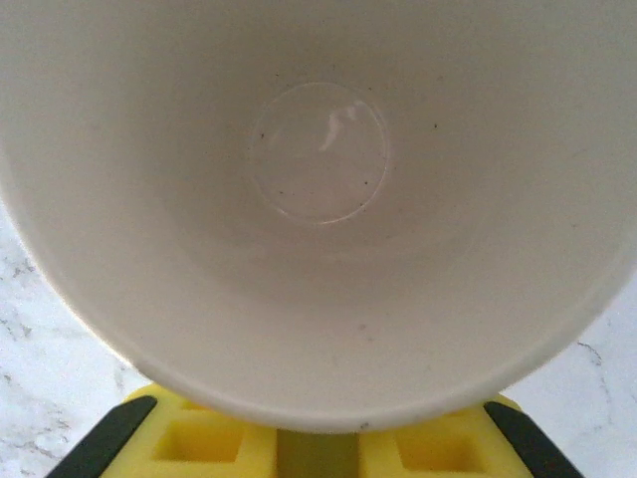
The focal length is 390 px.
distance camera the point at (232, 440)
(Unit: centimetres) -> 5.9 cm
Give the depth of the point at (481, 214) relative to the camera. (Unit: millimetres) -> 76 mm
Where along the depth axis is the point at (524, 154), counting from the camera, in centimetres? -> 7.2 cm
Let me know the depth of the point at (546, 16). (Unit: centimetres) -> 6.6 cm
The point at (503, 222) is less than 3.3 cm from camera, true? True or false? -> False
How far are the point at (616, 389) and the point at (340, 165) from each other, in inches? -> 6.7 in
